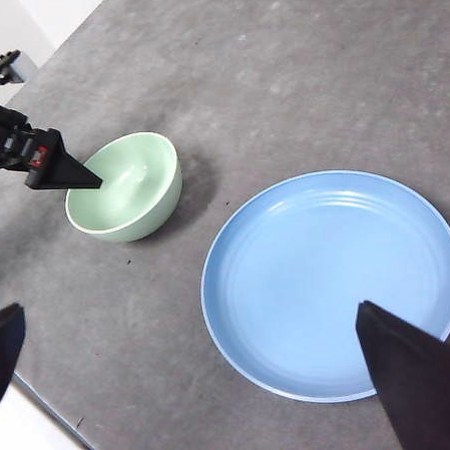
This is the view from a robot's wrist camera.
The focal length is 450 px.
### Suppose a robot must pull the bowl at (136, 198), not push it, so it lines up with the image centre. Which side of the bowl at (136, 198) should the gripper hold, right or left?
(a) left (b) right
b

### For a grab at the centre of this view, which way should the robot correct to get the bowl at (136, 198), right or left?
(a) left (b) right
a

